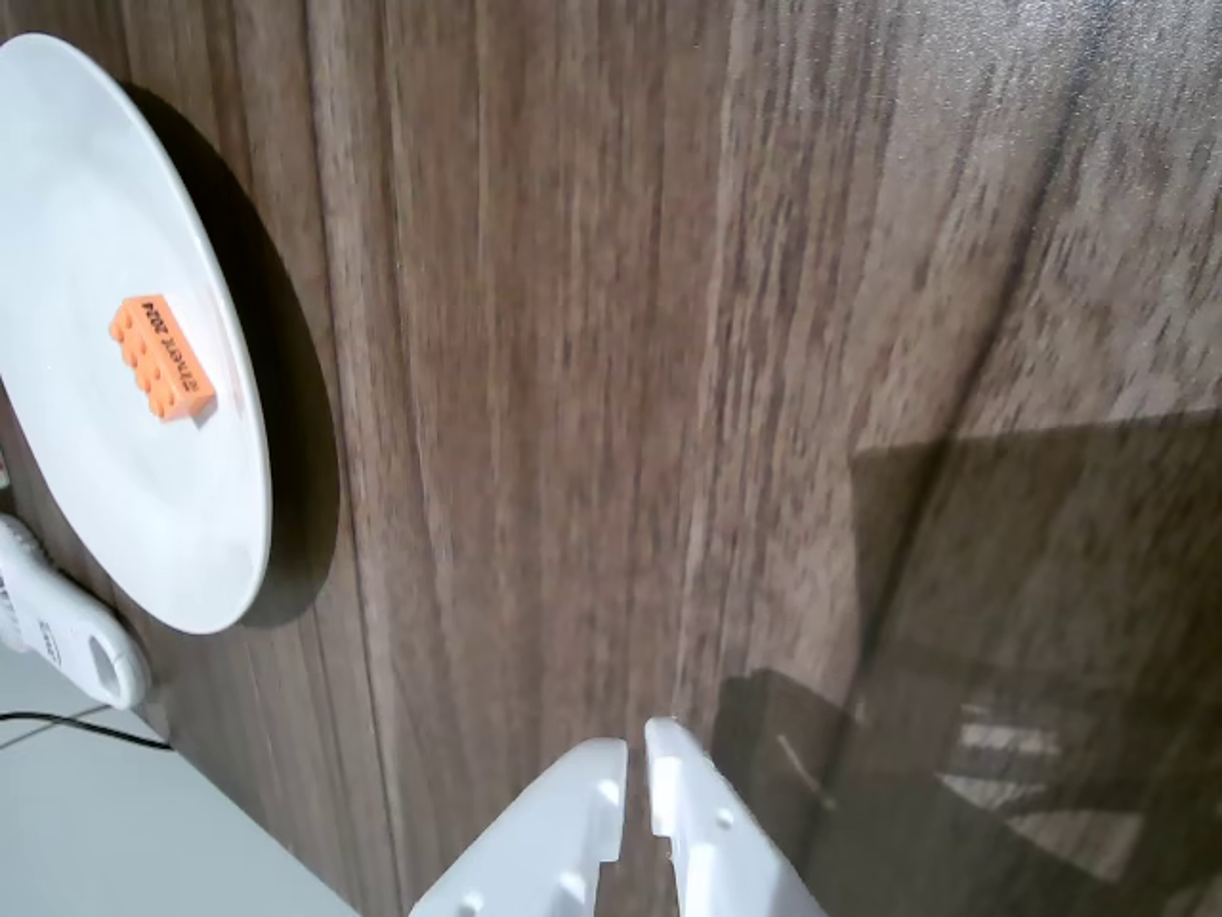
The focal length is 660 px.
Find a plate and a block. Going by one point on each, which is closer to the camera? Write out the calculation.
Plate: pixel (167, 501), depth ≈ 25.5 cm
Block: pixel (172, 377), depth ≈ 20.1 cm
Compare the depths: 20.1 < 25.5
Closer to the camera: block
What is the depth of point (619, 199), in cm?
11.9
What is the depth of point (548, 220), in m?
0.129
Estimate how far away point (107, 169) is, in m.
0.204
